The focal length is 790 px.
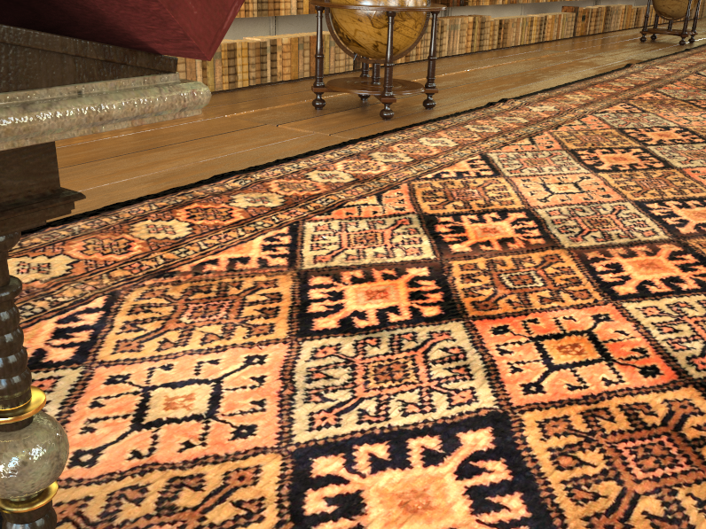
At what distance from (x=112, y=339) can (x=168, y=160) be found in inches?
113

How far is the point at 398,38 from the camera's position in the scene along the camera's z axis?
723 centimetres

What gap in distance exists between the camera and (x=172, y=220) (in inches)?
168

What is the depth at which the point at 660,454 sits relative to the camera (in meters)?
2.32

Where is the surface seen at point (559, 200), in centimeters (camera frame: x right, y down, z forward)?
(128, -40, 485)

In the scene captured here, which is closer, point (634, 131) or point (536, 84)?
point (634, 131)

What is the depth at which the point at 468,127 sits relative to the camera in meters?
6.95

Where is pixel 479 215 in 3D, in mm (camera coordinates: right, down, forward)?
(727, -280, 4511)

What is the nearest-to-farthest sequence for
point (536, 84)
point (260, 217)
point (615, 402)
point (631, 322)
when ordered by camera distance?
point (615, 402) → point (631, 322) → point (260, 217) → point (536, 84)

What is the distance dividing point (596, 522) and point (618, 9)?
18.3 metres

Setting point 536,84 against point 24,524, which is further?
point 536,84

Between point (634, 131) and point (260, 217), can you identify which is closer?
point (260, 217)

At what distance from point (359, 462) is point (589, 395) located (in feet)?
2.87

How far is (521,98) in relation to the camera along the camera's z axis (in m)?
8.54

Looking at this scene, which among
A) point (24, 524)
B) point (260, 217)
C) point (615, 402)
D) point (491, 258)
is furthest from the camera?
point (260, 217)

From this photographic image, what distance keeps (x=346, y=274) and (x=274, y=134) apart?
324 cm

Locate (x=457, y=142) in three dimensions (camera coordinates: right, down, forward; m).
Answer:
(0.84, -0.98, 6.35)

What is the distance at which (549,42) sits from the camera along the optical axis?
49.7ft

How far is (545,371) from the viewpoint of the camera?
9.11 ft

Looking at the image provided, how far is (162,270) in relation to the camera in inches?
141

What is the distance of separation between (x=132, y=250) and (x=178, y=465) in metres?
1.82

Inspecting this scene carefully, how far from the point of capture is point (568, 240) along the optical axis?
13.6 feet

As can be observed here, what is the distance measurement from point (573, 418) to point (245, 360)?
1144 millimetres
